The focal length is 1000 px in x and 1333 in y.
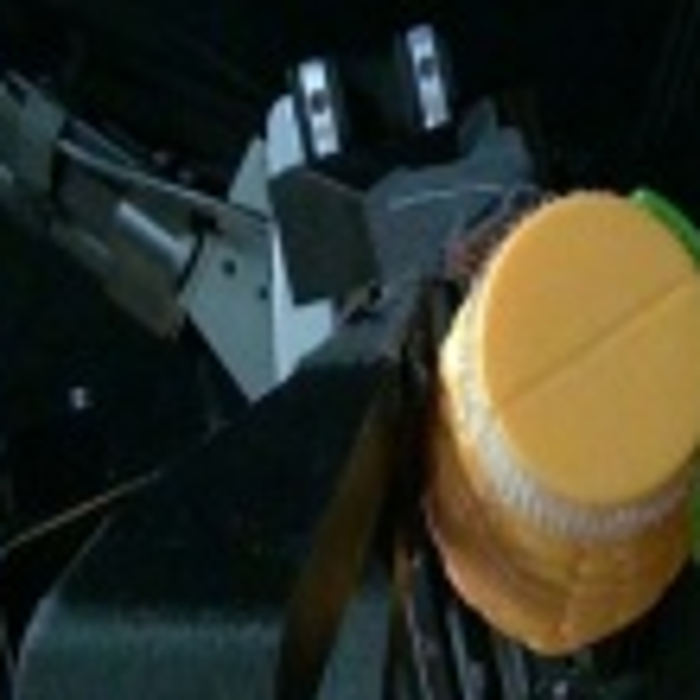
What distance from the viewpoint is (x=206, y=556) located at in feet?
0.279

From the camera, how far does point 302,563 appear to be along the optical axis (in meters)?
0.083

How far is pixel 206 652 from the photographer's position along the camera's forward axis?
77mm

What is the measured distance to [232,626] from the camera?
7.8 cm

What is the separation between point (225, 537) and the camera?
0.087 meters

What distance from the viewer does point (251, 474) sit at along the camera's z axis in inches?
3.76

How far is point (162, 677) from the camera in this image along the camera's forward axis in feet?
0.253
